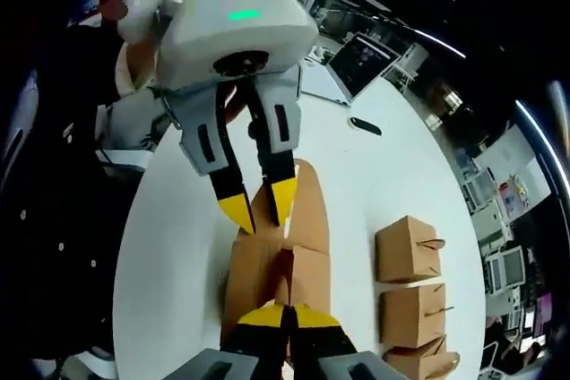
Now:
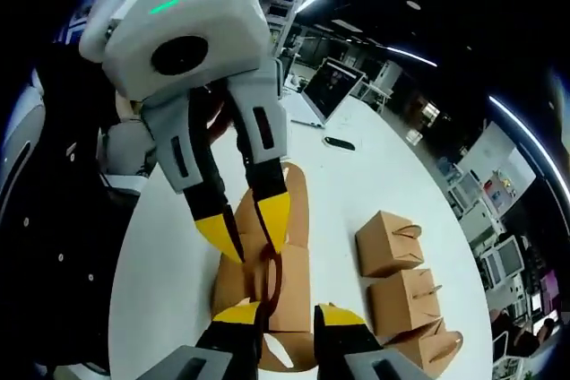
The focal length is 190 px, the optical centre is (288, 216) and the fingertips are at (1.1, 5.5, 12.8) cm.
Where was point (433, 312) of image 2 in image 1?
[439, 330]
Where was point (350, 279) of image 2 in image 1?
[365, 283]
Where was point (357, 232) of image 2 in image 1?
[377, 232]
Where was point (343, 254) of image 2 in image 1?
[362, 257]
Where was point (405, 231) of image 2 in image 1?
[429, 243]
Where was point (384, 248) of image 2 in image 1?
[405, 258]
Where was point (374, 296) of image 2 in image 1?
[386, 304]
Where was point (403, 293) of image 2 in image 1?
[416, 309]
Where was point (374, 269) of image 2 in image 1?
[391, 277]
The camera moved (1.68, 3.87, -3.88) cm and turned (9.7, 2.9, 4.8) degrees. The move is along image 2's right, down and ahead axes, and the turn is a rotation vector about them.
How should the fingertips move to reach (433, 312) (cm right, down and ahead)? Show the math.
In image 1: (439, 330)
Lens distortion: too large to triangulate
Estimated depth ≈ 21.0 cm
Right of the camera ≈ 23.6 cm
Down from the camera ≈ 15.6 cm
Offset = (right, down, depth) − fingertips = (23.6, 15.6, 21.0) − (1.1, 5.5, 12.8) = (22.5, 10.1, 8.2) cm
Between the fingers? no
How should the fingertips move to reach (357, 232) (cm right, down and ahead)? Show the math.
In image 1: (377, 232)
Lens distortion: small
Without the rotation = (377, 232) rotated by (-9.7, -2.9, -4.8) degrees = (370, 257)
Disparity in y = 257 − 232 = 25 px
Pixels from centre = 257 − 216 = 41 px
Depth = (focal length × move down − pixels from centre × move ahead) / disparity = (190 × 3.87 − 41 × (-3.88)) / 25 = (735.3 − (-159.08)) / 25 = 894.38 / 25 = 35.8 cm
Right of the camera ≈ 13.6 cm
Down from the camera ≈ 3.2 cm
Offset = (right, down, depth) − fingertips = (13.6, 3.2, 35.8) − (1.1, 5.5, 12.8) = (12.5, -2.3, 23.0) cm
Between the fingers? no
